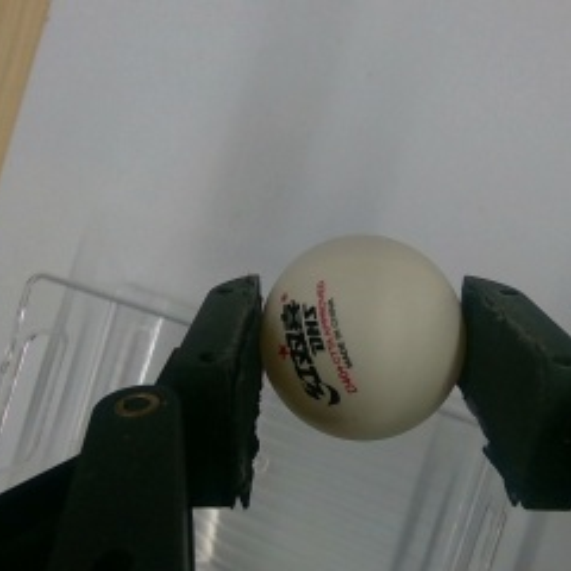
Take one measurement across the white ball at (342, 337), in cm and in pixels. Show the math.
True size ≈ 3.4 cm
Opposite edges: (262, 337), (462, 337)
Size in the image = 462 - 262 = 200 px
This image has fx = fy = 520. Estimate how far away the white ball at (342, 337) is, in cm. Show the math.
Depth = focal length * true size / size in the image = 520 * 3.4 / 200 = 8.8 cm
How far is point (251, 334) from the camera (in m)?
0.09
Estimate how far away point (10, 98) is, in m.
0.41
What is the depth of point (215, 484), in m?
0.07
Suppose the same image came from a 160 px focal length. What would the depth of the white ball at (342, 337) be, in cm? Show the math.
Depth = focal length * true size / size in the image = 160 * 3.4 / 200 = 2.7 cm
